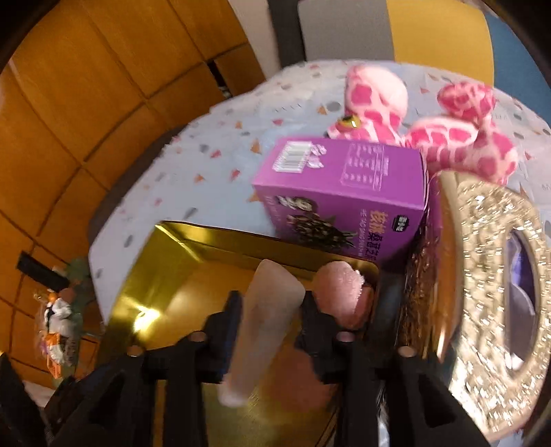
Which is closer to where the photo was taken from, pixel (x=368, y=288) or pixel (x=452, y=223)?
That's pixel (x=452, y=223).
What's the distance from my viewpoint to pixel (x=248, y=217)?
Looks like 27.4 centimeters.
Distance of pixel (x=296, y=198) from camera < 6.8 centimeters? Yes or no?
No
Depth of pixel (x=313, y=187) from the viewer?
12.5 centimeters.
How far into the scene is pixel (x=291, y=244), counting from the camera?
Around 16.9 centimeters.
camera to pixel (x=245, y=358) distance pls
It's 10.6 centimeters away.
I want to know how far pixel (x=248, y=217) is from pixel (x=296, y=198).
approx 14.5 centimeters
